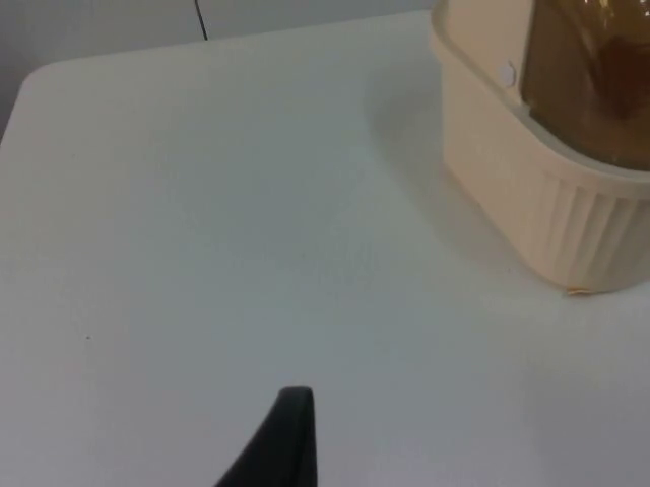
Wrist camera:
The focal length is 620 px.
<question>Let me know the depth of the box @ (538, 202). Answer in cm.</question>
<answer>I'd say 42.0cm.</answer>
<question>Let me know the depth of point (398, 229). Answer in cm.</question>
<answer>I'd say 51.2cm.</answer>
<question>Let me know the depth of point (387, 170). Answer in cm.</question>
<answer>I'd say 56.1cm.</answer>
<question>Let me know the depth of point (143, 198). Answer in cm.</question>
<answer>I'd say 56.9cm.</answer>
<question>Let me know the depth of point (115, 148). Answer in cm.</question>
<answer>I'd say 62.1cm.</answer>
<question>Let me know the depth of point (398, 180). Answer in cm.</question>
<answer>I'd say 55.2cm.</answer>
